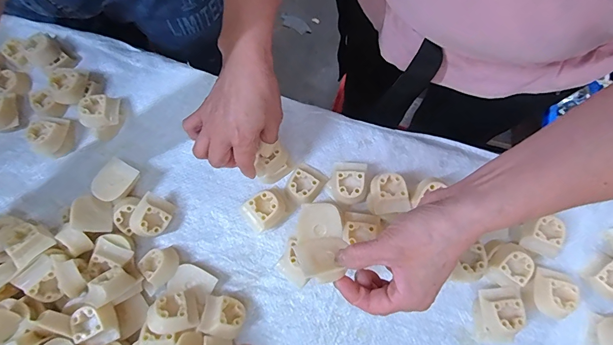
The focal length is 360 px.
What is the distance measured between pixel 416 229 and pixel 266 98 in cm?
18.2

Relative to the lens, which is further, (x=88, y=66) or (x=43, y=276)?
(x=88, y=66)

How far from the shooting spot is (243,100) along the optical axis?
0.33 m

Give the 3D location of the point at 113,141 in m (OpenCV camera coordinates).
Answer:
(-0.236, -0.038, 0.440)

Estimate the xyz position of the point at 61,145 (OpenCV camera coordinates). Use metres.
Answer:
(-0.290, -0.032, 0.425)

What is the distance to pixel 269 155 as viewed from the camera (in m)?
0.40

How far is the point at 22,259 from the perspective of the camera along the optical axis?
1.151 ft

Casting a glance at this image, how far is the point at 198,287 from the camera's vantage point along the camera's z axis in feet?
1.26

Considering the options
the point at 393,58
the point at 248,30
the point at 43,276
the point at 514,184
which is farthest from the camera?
the point at 393,58

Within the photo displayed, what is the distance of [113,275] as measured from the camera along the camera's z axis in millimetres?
359

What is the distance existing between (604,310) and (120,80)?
2.031 ft

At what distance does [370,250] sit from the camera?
26.5 cm

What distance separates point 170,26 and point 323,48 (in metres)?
0.87

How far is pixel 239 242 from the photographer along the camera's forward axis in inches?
16.06

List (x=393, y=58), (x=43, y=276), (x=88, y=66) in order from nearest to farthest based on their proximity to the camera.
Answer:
1. (x=43, y=276)
2. (x=393, y=58)
3. (x=88, y=66)

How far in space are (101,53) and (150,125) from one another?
128mm

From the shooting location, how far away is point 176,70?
46.3 centimetres

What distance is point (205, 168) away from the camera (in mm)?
431

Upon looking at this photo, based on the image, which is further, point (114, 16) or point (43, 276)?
point (114, 16)

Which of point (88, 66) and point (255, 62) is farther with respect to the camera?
point (88, 66)

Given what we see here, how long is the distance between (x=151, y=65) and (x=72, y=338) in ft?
1.05

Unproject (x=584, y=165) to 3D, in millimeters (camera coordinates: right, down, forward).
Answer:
(183, -5, 237)

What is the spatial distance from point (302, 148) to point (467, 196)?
0.22m
